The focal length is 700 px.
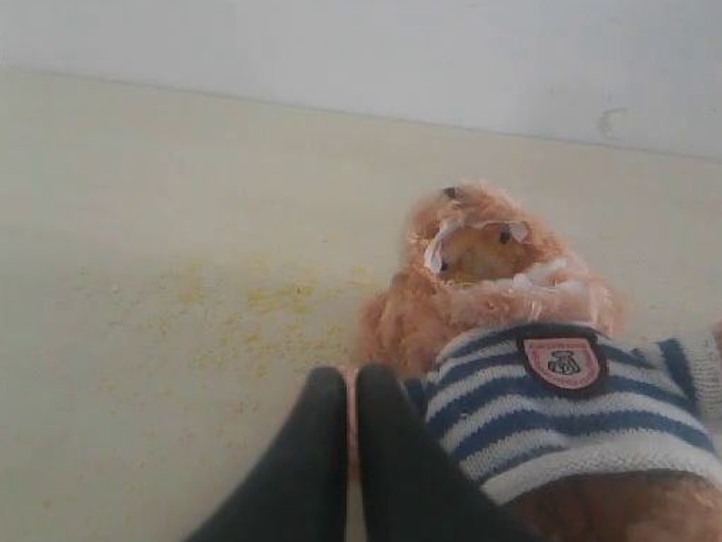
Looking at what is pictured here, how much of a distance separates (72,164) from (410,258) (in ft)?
1.016

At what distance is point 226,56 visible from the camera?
0.625 meters

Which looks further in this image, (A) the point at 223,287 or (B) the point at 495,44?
(B) the point at 495,44

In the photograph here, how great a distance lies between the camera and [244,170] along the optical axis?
541 mm

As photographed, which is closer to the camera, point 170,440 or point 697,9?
point 170,440

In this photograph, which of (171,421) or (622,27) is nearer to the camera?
(171,421)

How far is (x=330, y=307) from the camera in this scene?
1.352 ft

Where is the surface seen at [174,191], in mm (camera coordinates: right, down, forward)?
(-134, -57, 502)

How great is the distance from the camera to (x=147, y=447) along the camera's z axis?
0.317 meters

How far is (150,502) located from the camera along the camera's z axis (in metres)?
0.296

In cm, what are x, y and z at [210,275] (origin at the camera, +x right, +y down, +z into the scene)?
(-9.1, 0.3, 42.4)

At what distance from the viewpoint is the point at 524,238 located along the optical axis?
1.122 feet

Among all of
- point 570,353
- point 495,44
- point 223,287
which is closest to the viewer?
point 570,353

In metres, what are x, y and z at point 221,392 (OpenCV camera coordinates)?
(-0.068, 0.060, 0.348)

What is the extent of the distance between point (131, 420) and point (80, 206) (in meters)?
0.201

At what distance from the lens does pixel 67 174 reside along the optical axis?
19.98 inches

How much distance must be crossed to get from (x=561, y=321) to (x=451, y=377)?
5.0 centimetres

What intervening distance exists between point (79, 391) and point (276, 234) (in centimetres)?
17.3

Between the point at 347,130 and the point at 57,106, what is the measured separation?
253mm

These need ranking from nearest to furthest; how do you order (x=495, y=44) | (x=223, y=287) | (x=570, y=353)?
(x=570, y=353), (x=223, y=287), (x=495, y=44)

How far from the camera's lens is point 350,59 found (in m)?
0.610

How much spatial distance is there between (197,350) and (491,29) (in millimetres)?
373

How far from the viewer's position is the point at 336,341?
38.8 centimetres
